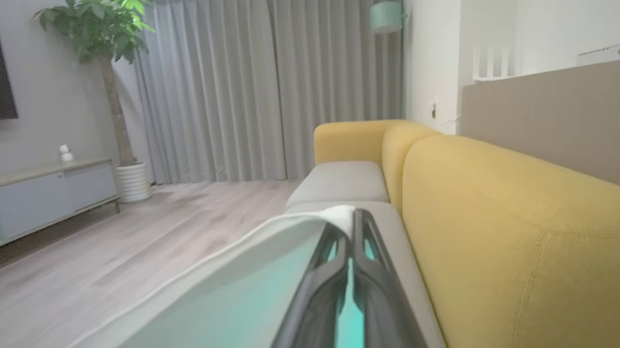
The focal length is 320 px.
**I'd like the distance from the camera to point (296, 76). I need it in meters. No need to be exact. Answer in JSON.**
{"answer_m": 3.6}

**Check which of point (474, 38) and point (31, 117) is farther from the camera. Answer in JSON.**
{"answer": "point (31, 117)"}

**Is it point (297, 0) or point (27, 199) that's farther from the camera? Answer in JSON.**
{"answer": "point (297, 0)"}

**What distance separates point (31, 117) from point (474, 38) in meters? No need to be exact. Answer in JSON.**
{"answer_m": 3.2}

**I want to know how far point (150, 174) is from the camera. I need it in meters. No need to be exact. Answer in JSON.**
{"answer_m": 4.0}

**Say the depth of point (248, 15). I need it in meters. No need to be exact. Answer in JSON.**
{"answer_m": 3.5}

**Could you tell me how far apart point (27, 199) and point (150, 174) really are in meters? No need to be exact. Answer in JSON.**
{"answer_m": 1.8}

